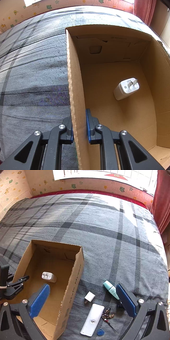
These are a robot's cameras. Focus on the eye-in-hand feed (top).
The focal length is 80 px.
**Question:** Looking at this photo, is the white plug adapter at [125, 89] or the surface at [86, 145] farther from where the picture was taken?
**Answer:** The white plug adapter at [125, 89].

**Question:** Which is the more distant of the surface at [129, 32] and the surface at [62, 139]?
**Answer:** The surface at [129, 32].

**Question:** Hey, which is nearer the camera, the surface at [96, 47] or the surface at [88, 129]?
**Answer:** The surface at [88, 129].

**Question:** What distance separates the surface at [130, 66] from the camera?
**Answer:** Approx. 8.4 inches.

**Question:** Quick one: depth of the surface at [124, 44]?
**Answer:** Approx. 6.4 inches.

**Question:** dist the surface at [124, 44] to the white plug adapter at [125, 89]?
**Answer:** Approx. 4.4 inches.

